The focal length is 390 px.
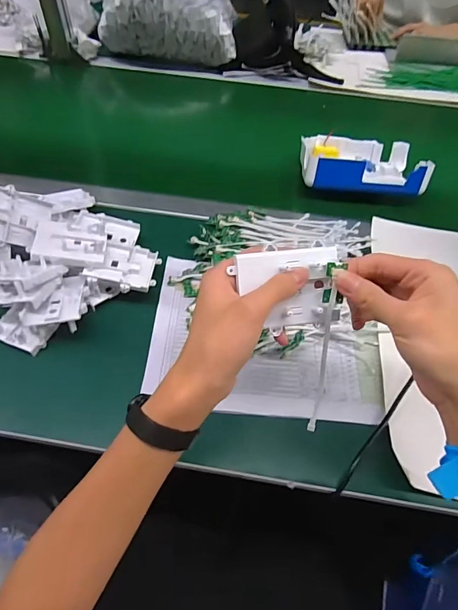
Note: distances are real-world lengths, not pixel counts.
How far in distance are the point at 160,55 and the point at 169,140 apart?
0.650ft

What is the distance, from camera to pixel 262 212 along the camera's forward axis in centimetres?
58.8

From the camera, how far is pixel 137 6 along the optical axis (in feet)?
2.551

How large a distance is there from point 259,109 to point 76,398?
0.724 meters

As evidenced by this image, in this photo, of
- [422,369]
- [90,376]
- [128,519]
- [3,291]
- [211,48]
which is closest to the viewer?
[422,369]

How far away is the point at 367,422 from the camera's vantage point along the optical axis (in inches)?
16.26

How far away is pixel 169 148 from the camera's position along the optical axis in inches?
39.99

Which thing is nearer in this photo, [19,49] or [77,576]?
[77,576]

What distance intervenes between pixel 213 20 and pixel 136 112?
27.8 centimetres

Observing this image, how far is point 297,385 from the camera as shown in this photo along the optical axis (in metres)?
0.440

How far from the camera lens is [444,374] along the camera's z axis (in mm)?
258

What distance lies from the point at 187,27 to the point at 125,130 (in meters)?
0.287

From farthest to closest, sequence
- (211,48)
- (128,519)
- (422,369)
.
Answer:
(211,48), (128,519), (422,369)

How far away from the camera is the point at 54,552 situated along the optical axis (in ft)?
0.905

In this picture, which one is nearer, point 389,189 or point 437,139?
point 389,189

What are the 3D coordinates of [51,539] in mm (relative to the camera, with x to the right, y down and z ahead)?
(-127, 169, 279)

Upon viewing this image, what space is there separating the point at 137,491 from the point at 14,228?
1.113 ft

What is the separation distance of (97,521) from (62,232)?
1.071ft

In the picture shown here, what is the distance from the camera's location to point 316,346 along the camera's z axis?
0.471 m

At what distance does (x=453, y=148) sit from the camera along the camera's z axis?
0.963 m

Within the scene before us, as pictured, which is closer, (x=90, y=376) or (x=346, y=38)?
(x=90, y=376)

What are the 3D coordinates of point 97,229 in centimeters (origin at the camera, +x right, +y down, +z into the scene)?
(-16.1, -9.3, 48.0)

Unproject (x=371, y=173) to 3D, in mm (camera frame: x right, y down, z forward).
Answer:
(230, -212, 640)
